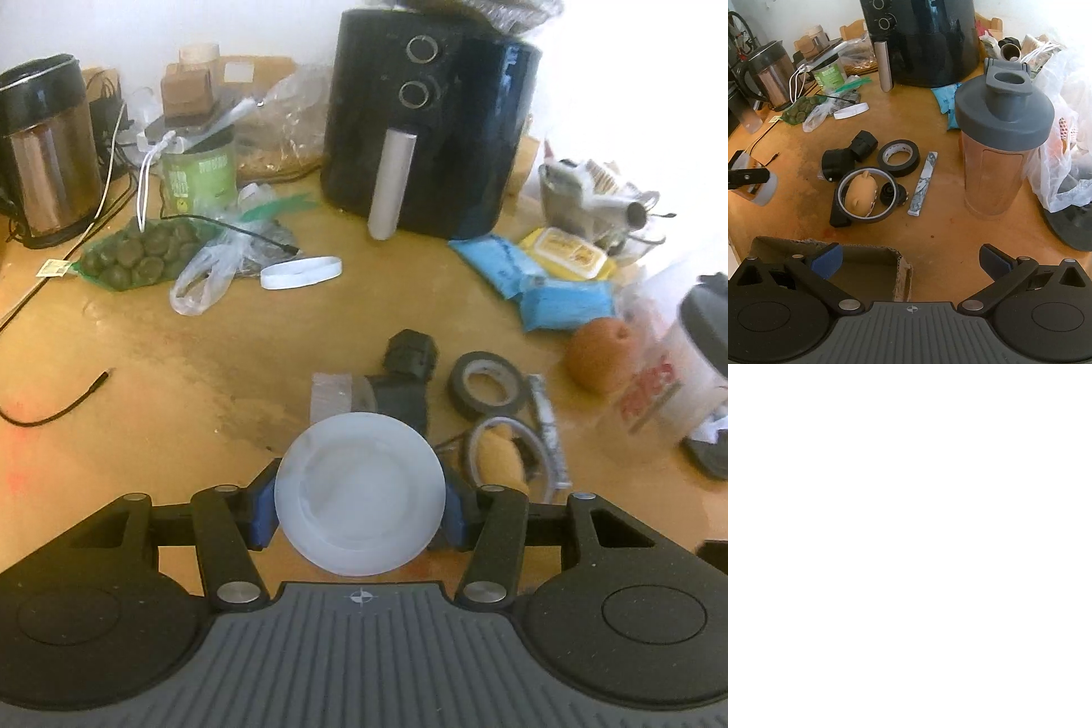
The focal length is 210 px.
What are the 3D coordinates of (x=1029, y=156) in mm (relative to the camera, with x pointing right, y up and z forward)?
(108, 24, 167)

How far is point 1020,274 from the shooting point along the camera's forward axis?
0.07 metres

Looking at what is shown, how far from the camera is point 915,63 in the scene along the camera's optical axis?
45.0 centimetres

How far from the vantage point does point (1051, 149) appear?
216 mm

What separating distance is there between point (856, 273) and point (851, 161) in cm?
18.7

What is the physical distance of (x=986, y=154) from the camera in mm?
174

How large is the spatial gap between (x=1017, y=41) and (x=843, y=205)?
55.1 centimetres

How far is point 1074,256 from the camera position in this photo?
213 mm

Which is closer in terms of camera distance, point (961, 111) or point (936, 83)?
point (961, 111)

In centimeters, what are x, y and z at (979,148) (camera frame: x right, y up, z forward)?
(6.0, 3.0, 17.5)

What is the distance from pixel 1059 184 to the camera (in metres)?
0.22

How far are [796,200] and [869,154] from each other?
171 millimetres

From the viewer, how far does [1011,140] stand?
0.14 m

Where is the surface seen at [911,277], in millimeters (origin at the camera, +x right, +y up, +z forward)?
(2, -123, 250)

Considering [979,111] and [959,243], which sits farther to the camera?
[959,243]

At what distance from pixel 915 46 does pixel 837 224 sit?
0.41 meters

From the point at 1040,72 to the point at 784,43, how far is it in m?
1.89

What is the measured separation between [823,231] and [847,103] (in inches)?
13.78

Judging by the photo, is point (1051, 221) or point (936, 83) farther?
point (936, 83)

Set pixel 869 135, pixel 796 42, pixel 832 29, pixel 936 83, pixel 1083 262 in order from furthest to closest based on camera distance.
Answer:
pixel 796 42 > pixel 832 29 > pixel 936 83 > pixel 869 135 > pixel 1083 262

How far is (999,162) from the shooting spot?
175 mm

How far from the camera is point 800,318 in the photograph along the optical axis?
0.04 metres

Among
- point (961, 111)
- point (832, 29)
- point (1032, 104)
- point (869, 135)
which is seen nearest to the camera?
point (1032, 104)
